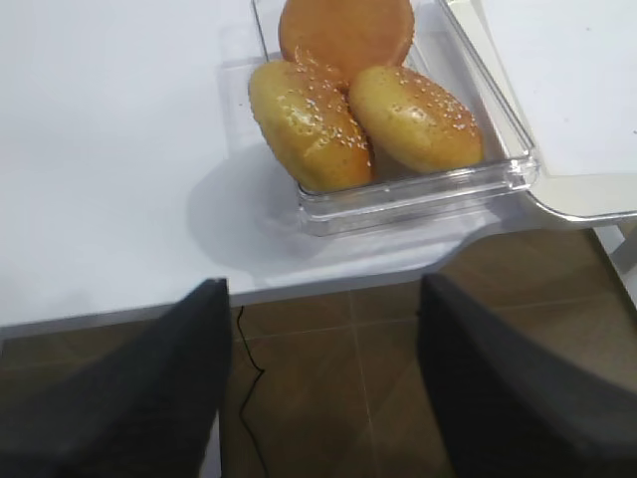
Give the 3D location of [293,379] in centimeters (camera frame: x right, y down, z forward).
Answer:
(-5.7, 35.1, 105.0)

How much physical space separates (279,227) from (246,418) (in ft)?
2.737

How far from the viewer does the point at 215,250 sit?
0.949 feet

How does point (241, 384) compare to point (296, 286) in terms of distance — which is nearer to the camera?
point (296, 286)

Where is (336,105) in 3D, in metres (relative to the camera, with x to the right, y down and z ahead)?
(0.009, -0.059, 0.258)

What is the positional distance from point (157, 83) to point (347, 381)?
0.844m

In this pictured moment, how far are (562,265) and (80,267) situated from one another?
1166 millimetres

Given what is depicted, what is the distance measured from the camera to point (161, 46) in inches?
14.93

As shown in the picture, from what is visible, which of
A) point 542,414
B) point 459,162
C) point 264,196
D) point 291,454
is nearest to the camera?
point 542,414

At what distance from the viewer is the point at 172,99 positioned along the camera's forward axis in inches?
13.85

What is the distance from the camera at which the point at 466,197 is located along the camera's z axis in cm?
26.9

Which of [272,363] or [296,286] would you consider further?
[272,363]

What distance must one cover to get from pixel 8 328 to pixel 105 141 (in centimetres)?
13.0

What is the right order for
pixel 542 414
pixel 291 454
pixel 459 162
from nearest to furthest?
pixel 542 414 → pixel 459 162 → pixel 291 454

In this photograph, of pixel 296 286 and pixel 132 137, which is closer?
pixel 296 286

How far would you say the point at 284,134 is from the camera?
23.7 centimetres

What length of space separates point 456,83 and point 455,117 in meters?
0.100

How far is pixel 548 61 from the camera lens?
0.379 m

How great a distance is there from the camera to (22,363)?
1061 millimetres

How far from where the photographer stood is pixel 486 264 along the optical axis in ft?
3.871

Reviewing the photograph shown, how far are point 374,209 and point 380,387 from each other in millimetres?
873

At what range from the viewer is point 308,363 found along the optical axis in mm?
1068

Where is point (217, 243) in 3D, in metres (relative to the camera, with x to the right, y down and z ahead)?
(-0.061, 0.016, 0.292)
